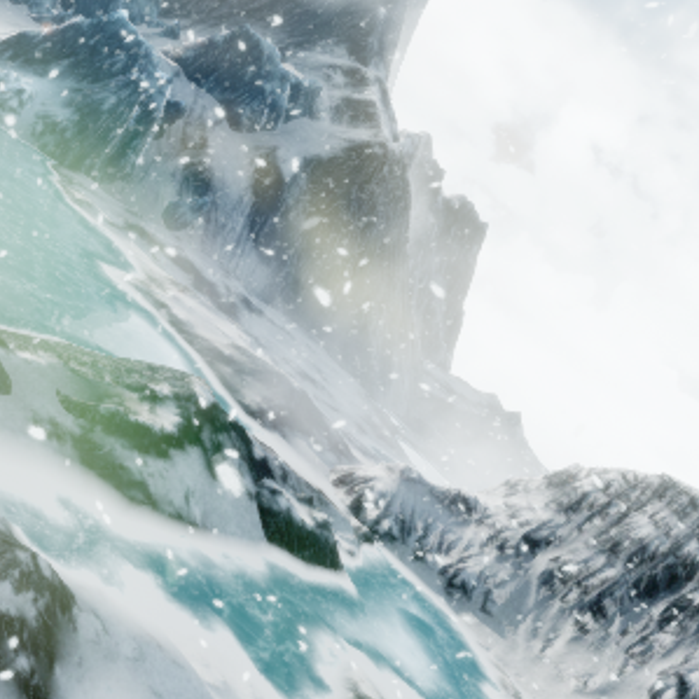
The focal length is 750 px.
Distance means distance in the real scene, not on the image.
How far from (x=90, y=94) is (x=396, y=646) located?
23.6 meters

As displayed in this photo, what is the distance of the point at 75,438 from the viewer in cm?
784

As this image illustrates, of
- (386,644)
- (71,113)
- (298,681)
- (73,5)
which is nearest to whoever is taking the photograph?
(298,681)

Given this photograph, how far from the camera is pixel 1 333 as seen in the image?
8705 mm

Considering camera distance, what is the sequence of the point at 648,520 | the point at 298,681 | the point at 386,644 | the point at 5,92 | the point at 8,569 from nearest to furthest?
1. the point at 8,569
2. the point at 298,681
3. the point at 386,644
4. the point at 648,520
5. the point at 5,92

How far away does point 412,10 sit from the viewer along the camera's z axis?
59154mm

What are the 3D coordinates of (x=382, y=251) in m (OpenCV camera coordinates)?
(1.52, -5.24, 38.58)

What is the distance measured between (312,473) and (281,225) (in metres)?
21.1

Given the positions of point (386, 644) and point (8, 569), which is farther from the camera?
point (386, 644)

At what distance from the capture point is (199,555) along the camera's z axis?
8.46 m

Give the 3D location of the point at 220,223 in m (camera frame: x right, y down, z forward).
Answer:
(-5.62, -5.54, 31.35)

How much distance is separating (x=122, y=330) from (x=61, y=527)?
7941 millimetres

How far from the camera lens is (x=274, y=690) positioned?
733 cm

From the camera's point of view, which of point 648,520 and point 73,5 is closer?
point 648,520

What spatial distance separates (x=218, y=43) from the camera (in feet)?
115

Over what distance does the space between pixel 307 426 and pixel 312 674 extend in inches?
340

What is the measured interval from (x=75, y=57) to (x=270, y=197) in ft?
34.7

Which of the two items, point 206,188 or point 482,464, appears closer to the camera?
point 206,188

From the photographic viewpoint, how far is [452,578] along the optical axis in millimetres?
14653

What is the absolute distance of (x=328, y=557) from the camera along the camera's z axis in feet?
35.9

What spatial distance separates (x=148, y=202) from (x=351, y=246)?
11.1 m

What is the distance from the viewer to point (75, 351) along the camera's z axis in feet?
32.0

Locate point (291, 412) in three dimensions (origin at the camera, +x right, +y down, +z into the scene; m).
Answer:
(-1.35, 1.29, 16.49)
